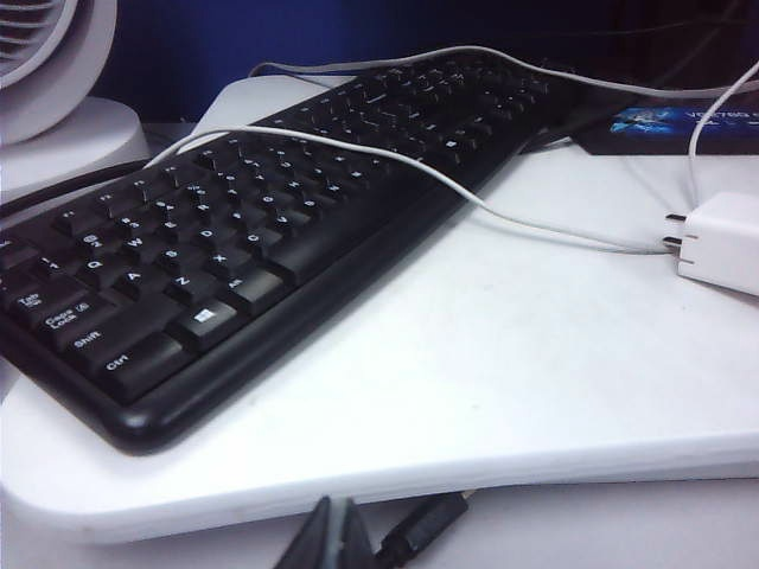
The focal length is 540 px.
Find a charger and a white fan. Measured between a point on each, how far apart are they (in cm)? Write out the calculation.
Charger: at (718, 242), depth ~ 23.5 cm
White fan: at (59, 135), depth ~ 38.2 cm
Difference across the image ~ 38.5 cm
Depth difference = 38.2 - 23.5 = 14.7 cm
Distance = sqrt(difference across the image**2 + depth difference**2) = sqrt(38.5**2 + 14.7**2) = 41.2 cm
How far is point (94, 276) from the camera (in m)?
0.203
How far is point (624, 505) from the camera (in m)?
0.212
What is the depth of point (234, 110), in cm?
42.7
